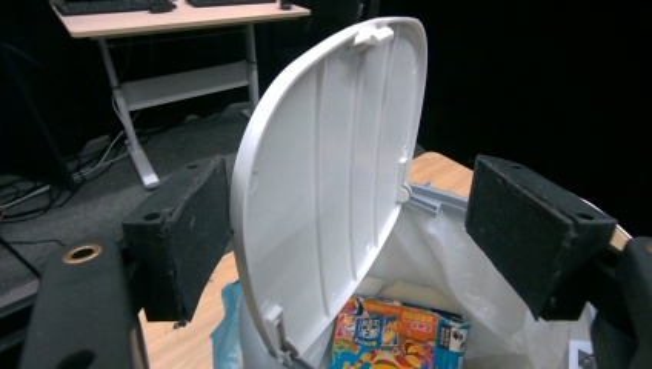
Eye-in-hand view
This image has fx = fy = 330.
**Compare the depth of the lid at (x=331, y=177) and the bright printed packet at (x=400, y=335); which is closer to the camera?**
the lid

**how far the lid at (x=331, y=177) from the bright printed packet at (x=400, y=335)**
21 cm

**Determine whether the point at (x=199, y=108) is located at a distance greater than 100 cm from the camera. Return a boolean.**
true

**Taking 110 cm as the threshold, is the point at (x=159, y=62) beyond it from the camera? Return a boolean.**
true

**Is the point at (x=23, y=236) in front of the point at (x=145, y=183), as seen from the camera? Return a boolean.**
true

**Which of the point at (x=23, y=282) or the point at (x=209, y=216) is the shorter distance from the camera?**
the point at (x=209, y=216)

